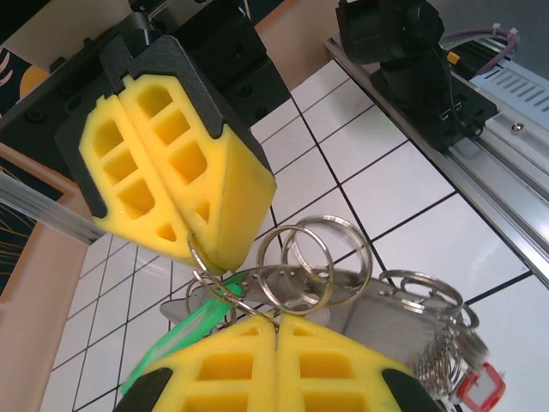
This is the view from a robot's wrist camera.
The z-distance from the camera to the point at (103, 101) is 10.8 centimeters.
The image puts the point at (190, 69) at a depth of 10.1 centimeters.
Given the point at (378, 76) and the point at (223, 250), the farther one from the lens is the point at (378, 76).
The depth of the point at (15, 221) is 74.2 centimeters.
